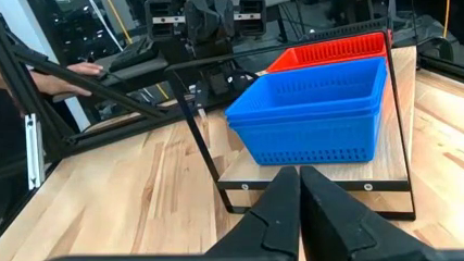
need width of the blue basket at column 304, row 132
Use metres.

0.14

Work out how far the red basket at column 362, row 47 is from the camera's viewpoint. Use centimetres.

51

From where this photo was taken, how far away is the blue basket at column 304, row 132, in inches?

14

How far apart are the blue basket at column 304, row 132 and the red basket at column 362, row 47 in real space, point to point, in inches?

9

